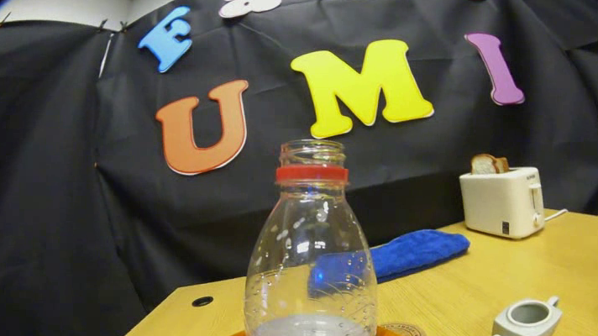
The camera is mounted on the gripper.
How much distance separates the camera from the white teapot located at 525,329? That's 11.4 cm.
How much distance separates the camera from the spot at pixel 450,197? That's 62.9 cm.
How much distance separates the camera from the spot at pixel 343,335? That's 8.1 cm.
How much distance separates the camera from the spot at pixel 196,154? That's 69.6 cm.
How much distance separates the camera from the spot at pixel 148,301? That's 63.6 cm.
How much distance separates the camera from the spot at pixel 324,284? That's 8.6 cm.
